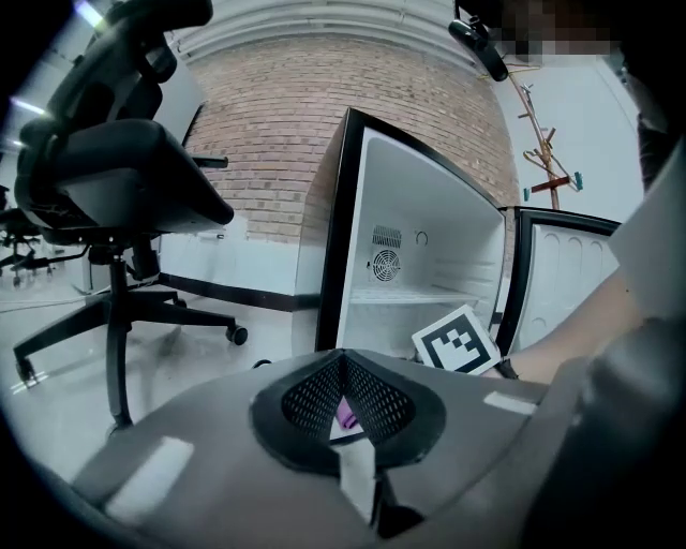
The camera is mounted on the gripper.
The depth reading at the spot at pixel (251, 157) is 30 inches.
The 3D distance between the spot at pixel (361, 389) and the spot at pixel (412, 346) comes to 20 inches.
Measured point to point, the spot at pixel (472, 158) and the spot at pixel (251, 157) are 56 inches apart.
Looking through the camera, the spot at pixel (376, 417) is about 3 inches away.
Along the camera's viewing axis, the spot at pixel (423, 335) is 6 inches out.
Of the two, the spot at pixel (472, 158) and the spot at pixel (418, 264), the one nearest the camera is the spot at pixel (418, 264).
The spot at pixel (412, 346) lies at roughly 20 inches from the camera.
